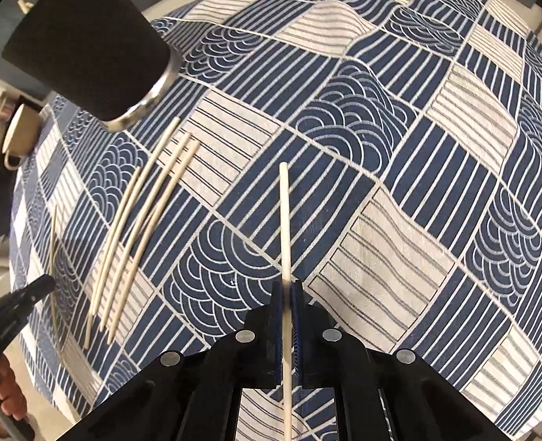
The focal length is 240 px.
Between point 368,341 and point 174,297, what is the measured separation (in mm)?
126

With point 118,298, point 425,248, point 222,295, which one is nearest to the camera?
point 425,248

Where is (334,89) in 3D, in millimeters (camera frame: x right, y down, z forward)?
(43, -92, 146)

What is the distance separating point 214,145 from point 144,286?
113mm

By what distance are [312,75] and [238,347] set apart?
17.3cm

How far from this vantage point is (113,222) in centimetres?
17.2

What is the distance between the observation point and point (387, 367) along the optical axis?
0.060m

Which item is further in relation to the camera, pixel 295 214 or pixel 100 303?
pixel 100 303

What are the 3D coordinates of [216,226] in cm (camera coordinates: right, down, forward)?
(-3.4, 0.4, 14.9)

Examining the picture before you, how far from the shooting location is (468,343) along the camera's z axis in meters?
0.099

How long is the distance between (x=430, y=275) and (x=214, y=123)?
0.174m

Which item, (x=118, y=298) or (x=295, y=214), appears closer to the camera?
(x=295, y=214)

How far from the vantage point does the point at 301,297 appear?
10.3 cm

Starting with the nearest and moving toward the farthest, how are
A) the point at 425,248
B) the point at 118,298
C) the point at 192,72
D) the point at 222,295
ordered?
1. the point at 425,248
2. the point at 222,295
3. the point at 118,298
4. the point at 192,72

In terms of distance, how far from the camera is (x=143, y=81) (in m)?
0.174

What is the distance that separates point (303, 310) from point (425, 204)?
0.095 m

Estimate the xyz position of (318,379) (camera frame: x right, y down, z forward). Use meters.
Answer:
(0.014, 0.049, 0.062)

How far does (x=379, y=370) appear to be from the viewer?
61 mm

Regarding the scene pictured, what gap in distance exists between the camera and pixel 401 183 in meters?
0.126

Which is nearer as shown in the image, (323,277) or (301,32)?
(323,277)

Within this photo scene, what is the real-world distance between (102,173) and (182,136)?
9.9 centimetres

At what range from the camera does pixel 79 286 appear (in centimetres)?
17.6

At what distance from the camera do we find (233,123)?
0.522 feet
